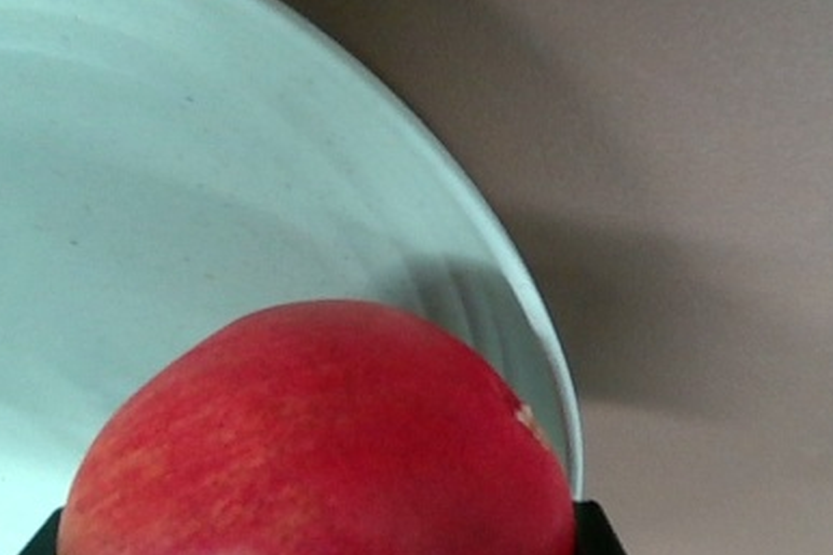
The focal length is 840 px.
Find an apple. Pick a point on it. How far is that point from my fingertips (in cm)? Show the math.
Where the fingertips would meet: pixel (330, 530), depth ≈ 16.4 cm
Apple: pixel (316, 534), depth ≈ 10.7 cm
Forward = object depth - fingertip depth = 10.7 - 16.4 = -5.7 cm
Right of the fingertips ≈ 0.2 cm
Down from the fingertips ≈ -2.0 cm
Straight-line distance = √(forward² + right² + down²) = √((-5.7)² + 0.2² + (-2.0)²) = 6.0 cm
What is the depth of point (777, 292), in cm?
15.0
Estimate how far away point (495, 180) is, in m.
0.15
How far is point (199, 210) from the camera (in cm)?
16.2
